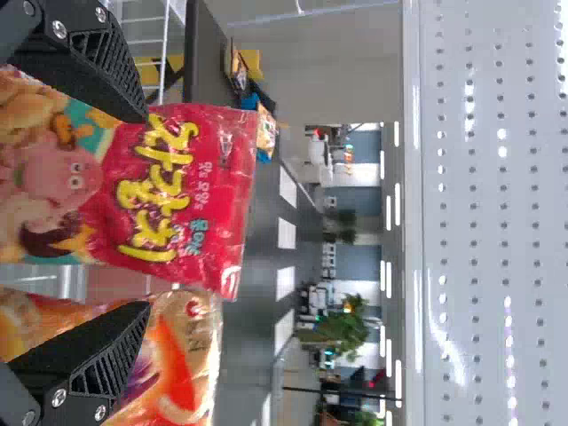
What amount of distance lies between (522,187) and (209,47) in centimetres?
118.0

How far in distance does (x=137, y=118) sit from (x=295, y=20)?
1593 millimetres

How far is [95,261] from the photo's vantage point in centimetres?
28.3

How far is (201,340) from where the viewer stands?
0.987 ft

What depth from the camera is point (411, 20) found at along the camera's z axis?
0.327 meters

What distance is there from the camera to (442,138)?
311 mm

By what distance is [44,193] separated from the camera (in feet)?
0.889

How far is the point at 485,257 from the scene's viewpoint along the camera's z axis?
0.296 m

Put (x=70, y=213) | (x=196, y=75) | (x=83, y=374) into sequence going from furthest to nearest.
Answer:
(x=196, y=75)
(x=70, y=213)
(x=83, y=374)

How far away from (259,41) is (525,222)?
5.115ft

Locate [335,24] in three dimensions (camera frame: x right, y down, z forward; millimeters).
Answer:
(205, -815, 1513)

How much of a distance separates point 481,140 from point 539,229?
89mm

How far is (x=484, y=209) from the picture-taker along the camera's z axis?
0.300 m

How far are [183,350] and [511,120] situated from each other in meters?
0.345

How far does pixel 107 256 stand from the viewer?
0.281m

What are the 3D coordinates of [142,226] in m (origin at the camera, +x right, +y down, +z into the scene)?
(-0.117, 0.013, 0.281)

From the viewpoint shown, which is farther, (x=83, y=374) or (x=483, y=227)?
(x=483, y=227)

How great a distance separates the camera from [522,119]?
0.994 feet

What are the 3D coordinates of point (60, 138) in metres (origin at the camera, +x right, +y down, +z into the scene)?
(-0.185, -0.059, 0.283)

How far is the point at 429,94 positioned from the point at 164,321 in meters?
0.306

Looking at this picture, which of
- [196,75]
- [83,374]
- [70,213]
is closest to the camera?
[83,374]

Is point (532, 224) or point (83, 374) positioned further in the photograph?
point (532, 224)

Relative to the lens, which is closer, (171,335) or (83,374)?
(83,374)
